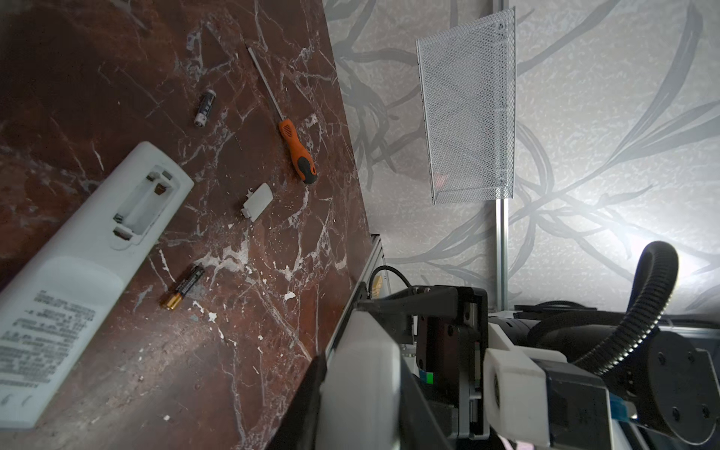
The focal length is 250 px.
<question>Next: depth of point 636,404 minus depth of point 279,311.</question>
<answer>approx. -8.6 inches</answer>
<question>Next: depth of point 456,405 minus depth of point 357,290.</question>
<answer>approx. -18.1 inches</answer>
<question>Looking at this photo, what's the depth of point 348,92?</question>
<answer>approx. 27.5 inches</answer>
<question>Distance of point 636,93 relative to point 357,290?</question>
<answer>approx. 28.6 inches</answer>
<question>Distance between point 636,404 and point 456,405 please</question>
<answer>approx. 4.0 inches</answer>
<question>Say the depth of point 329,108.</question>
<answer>approx. 22.1 inches</answer>
